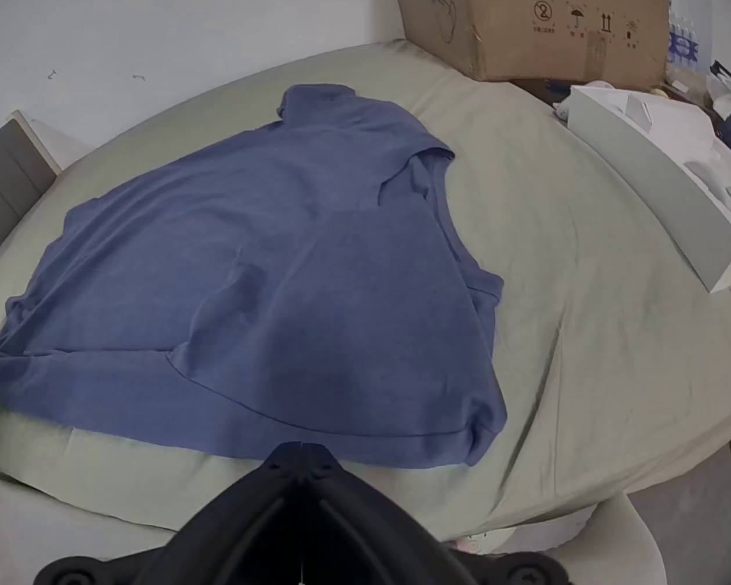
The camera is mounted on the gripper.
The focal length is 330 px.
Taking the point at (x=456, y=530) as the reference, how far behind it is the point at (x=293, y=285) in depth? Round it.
11 centimetres.
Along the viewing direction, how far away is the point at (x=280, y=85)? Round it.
69 centimetres.
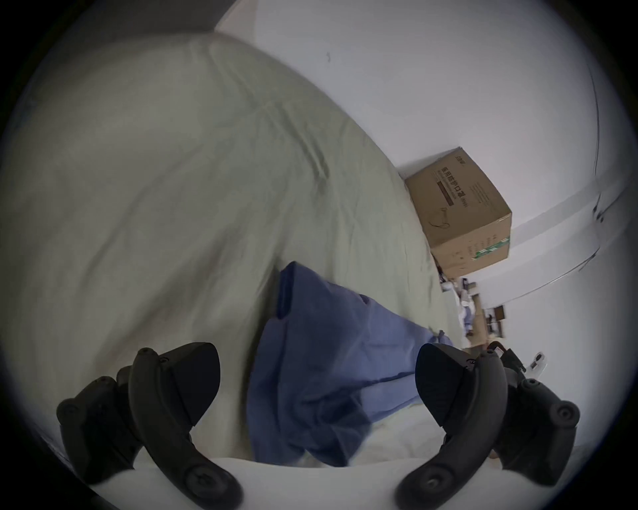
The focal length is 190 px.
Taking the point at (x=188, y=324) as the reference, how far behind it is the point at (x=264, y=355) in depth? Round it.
2 centimetres.
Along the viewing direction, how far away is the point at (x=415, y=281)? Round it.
48 centimetres.
